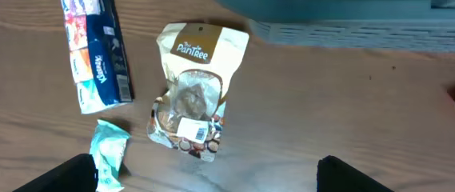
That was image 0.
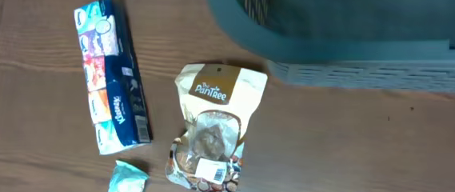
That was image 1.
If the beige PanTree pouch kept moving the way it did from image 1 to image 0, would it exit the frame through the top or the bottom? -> The top
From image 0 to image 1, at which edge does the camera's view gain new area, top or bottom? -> Top
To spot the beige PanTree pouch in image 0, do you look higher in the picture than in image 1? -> Yes
